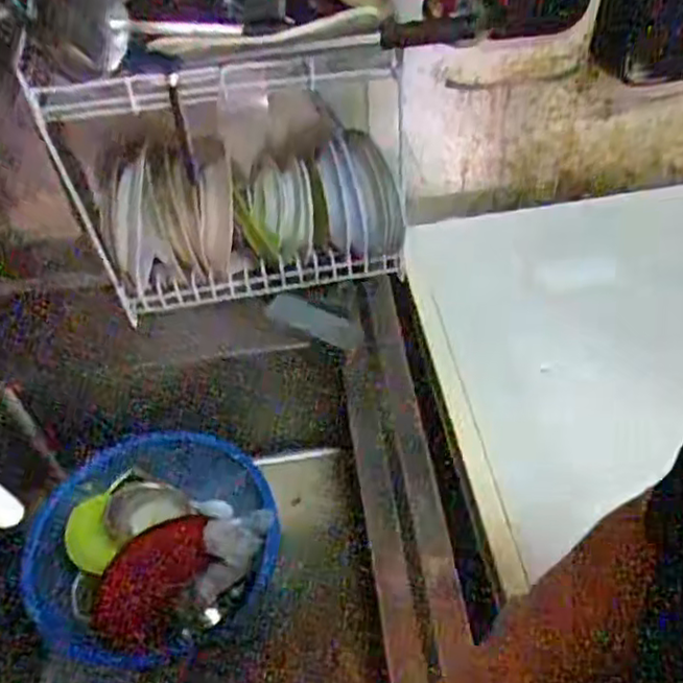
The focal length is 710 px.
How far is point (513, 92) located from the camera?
4.016 ft

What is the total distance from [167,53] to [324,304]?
1.572ft

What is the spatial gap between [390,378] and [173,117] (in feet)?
1.84

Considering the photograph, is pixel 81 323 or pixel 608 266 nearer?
pixel 81 323

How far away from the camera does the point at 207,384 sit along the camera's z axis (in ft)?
4.01

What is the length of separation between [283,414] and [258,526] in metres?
0.22

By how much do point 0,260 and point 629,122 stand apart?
1.02m

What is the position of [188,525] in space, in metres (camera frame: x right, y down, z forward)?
(-0.234, 0.282, 1.091)

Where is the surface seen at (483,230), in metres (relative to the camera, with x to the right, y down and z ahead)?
(0.249, -0.196, 1.242)

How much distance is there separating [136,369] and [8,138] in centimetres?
42.9

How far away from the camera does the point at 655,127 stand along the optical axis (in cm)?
120.0

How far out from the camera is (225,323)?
1170 mm

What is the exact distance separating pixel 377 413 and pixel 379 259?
261 mm

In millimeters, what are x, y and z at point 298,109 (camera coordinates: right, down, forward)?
(-66, -357, 1092)

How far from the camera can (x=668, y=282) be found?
1.38m

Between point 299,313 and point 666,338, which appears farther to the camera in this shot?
point 666,338

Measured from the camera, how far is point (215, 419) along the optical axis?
1.25m

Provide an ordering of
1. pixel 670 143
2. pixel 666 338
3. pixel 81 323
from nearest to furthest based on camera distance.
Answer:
pixel 81 323 < pixel 670 143 < pixel 666 338

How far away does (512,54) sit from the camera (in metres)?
1.15

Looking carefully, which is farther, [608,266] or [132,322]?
[608,266]

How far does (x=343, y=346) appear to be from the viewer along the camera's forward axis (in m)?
1.21

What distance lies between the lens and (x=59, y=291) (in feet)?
3.54

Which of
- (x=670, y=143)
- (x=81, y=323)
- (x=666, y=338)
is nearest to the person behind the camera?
(x=81, y=323)
